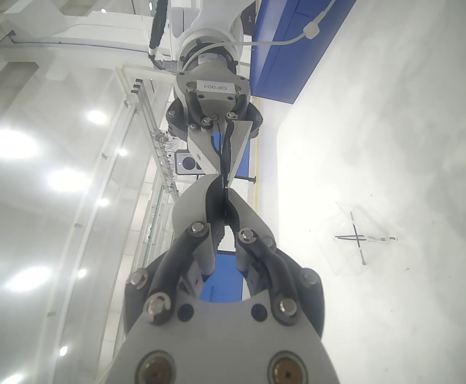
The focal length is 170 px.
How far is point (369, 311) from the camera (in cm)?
25.1
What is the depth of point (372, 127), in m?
0.30
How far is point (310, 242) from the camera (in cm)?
42.7
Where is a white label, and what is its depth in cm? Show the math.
Pixel: (204, 86)
Edges: (197, 85), (234, 88)
Span in pixels = √((234 - 197)² + (88 - 85)²) = 37 px
Actual span ≈ 3.6 cm
Depth = focal length × actual span / span in pixels = 170 × 3.6 / 37 = 16.5 cm
